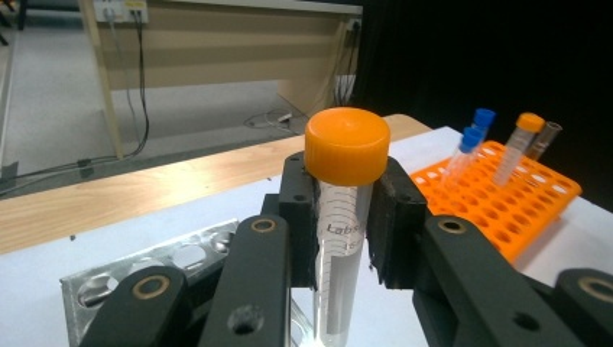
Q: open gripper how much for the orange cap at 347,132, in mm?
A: Approximately 23 mm.
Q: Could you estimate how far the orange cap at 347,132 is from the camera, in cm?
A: The orange cap at 347,132 sits about 8.7 cm away.
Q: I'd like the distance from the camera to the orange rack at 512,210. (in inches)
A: Roughly 12.7 in from the viewpoint.
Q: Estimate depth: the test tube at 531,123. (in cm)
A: 31.4 cm from the camera.
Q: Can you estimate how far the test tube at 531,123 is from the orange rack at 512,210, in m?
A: roughly 0.090 m
